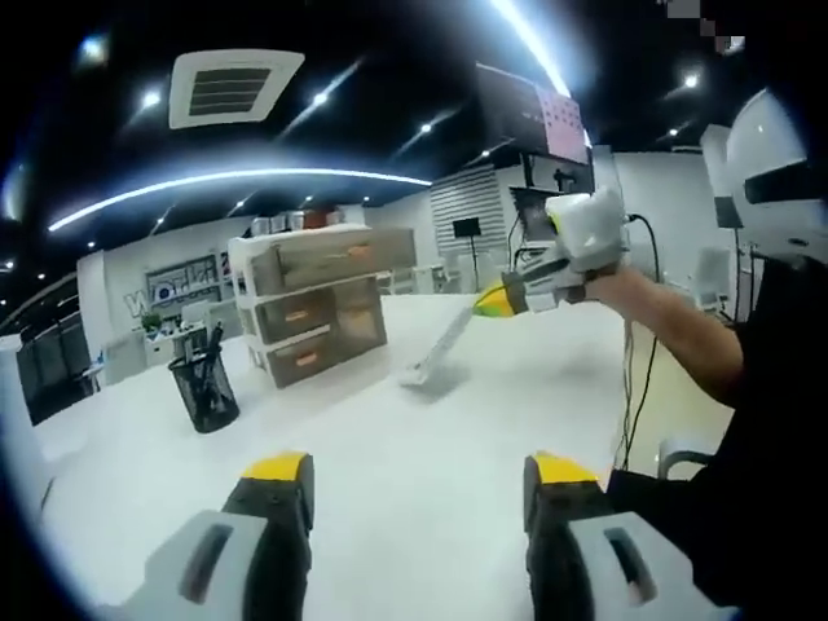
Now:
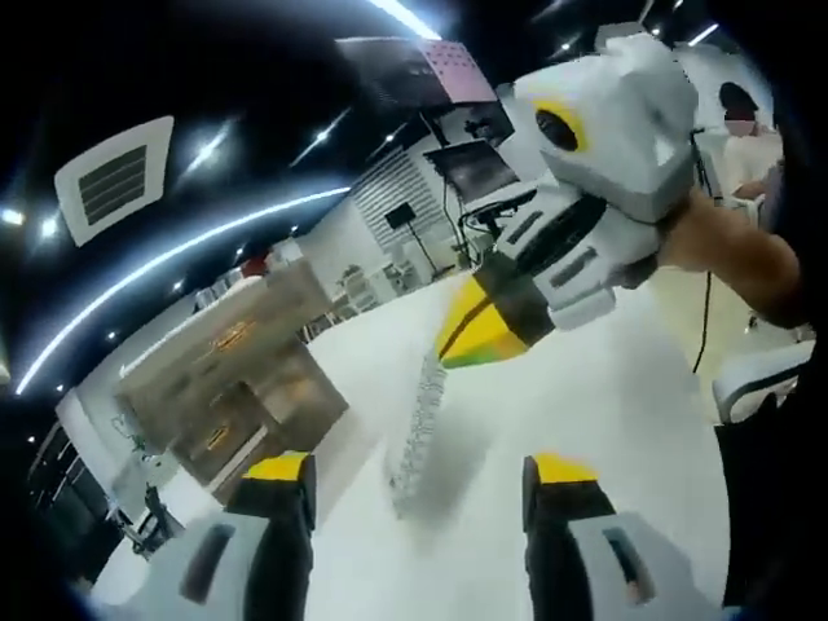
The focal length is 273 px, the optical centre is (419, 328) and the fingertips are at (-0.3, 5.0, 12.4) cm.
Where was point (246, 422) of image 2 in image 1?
[320, 317]
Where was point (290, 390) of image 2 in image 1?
[356, 312]
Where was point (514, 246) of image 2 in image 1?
[523, 270]
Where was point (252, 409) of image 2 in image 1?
[327, 312]
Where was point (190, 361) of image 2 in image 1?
[317, 254]
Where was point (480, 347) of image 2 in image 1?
[491, 304]
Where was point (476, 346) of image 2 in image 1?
[490, 303]
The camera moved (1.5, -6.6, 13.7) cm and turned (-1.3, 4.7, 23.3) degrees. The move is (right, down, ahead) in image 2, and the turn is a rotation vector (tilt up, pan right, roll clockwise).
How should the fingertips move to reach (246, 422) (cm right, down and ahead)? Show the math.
Same point in image 1: (320, 317)
Lens distortion: too large to triangulate
Estimated depth ~ 25.4 cm
Right of the camera ~ -19.8 cm
Down from the camera ~ 10.8 cm
From the fingertips = (right, down, depth) - fingertips = (-19.8, 10.8, 25.4) - (-0.3, 5.0, 12.4) = (-19.5, 5.8, 13.0) cm
Between the fingers? no
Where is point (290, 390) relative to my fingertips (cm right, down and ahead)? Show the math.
Same point in image 1: (356, 312)
Lens distortion: too large to triangulate
Estimated depth ~ 31.3 cm
Right of the camera ~ -16.3 cm
Down from the camera ~ 7.9 cm
From the fingertips = (right, down, depth) - fingertips = (-16.3, 7.9, 31.3) - (-0.3, 5.0, 12.4) = (-16.0, 2.9, 18.9) cm
Between the fingers? no
